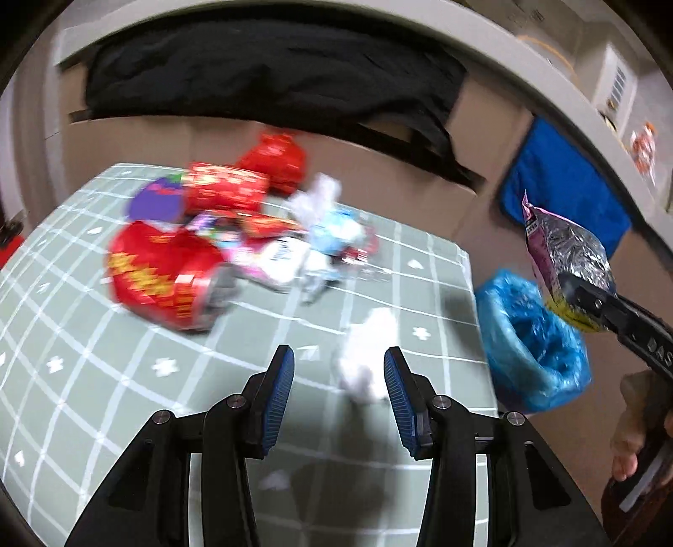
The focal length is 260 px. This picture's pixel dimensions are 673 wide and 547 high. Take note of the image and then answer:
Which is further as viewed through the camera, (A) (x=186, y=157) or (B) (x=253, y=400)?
(A) (x=186, y=157)

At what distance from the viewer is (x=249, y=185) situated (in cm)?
23.9

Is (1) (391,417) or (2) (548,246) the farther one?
(1) (391,417)

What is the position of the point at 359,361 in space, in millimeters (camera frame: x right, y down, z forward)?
(15, 56, 183)

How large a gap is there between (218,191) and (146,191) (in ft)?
0.300

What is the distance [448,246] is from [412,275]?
0.346ft

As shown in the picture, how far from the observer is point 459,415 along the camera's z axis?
0.067m

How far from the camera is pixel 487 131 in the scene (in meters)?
0.256

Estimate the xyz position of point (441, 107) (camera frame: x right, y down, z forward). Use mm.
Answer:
(128, -218, 246)

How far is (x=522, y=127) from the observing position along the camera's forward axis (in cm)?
23.5

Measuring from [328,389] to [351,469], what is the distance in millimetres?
58

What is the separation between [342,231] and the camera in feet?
0.748

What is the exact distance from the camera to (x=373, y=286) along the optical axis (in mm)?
252

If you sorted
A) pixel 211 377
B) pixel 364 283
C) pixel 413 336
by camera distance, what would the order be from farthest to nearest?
1. pixel 364 283
2. pixel 413 336
3. pixel 211 377

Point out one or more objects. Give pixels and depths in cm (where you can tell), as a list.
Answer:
- crumpled white tissue (367,358): 18.6 cm
- green grid-patterned table (84,379)

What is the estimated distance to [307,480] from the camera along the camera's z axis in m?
0.120

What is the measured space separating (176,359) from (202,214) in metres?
0.143

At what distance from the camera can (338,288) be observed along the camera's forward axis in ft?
0.784
